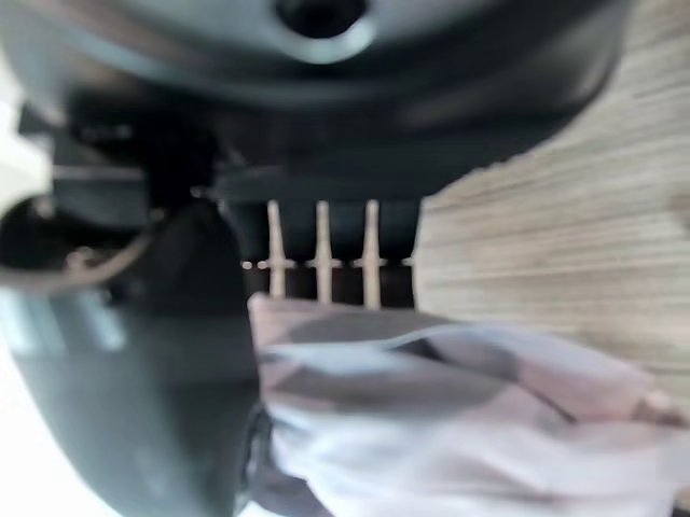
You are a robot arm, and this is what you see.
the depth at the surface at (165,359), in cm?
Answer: 6.8
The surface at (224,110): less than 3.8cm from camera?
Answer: No.
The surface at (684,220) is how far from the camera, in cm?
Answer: 52.5
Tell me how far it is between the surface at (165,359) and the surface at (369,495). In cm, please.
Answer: 8.6
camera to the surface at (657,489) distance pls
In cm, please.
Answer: 12.8
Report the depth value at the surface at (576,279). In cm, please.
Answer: 60.7
